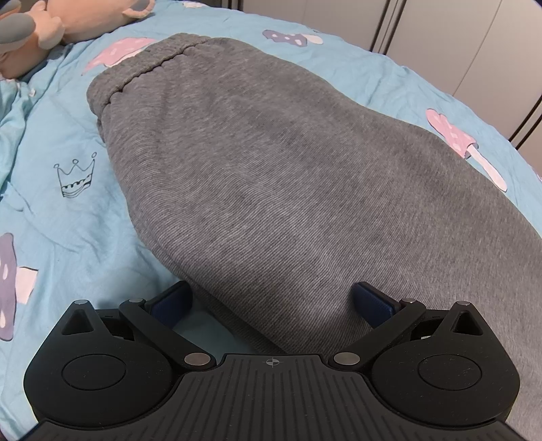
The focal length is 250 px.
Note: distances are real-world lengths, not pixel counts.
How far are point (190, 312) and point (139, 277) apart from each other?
39 mm

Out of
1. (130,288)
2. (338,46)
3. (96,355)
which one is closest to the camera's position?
(96,355)

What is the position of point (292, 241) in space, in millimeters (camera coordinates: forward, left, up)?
(147, -8, -9)

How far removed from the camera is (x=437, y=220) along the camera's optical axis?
0.171 meters

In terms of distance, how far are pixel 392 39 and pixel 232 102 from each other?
4.246 feet

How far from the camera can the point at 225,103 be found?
19.2 centimetres

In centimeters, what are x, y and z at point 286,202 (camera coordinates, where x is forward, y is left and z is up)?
(15.9, -0.5, 1.5)

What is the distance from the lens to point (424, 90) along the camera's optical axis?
346 mm

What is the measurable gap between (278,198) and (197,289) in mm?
74

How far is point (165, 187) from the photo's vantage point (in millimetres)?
148

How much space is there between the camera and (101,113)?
6.54 inches

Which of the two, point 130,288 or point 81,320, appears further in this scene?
point 130,288

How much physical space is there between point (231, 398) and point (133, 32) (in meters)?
0.579

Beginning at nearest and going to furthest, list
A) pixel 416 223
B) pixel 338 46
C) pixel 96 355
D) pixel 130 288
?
pixel 96 355, pixel 130 288, pixel 416 223, pixel 338 46

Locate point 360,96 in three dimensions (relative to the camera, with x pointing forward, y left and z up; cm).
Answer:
(27.4, -10.2, 16.0)

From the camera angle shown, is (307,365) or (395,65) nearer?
(307,365)

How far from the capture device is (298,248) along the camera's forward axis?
0.146 metres

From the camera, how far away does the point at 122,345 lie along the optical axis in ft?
0.194

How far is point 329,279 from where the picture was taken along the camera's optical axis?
14.0cm

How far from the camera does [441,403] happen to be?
3.8 cm

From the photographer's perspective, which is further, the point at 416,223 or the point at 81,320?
the point at 416,223

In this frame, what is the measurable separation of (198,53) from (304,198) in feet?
0.589

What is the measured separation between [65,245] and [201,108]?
152mm
